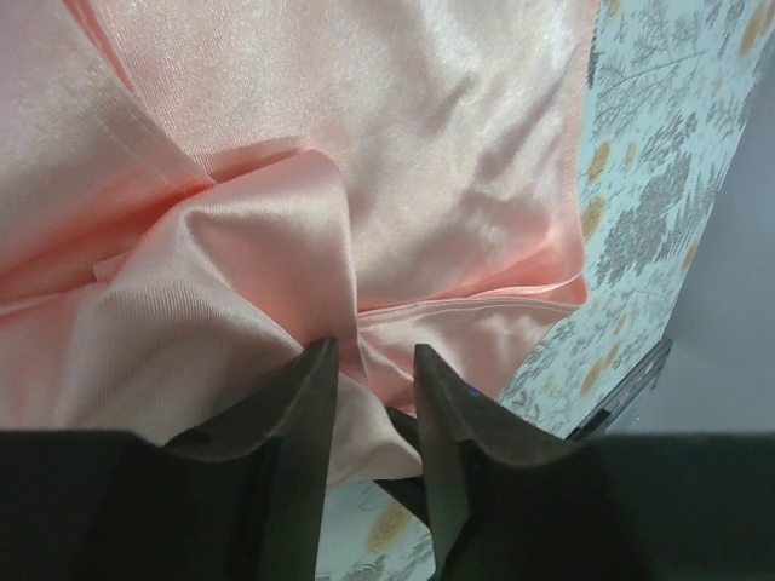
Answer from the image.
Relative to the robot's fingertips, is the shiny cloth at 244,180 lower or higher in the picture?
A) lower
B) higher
B
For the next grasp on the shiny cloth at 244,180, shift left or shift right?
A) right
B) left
B
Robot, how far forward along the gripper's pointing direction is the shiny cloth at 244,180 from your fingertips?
1.1 centimetres
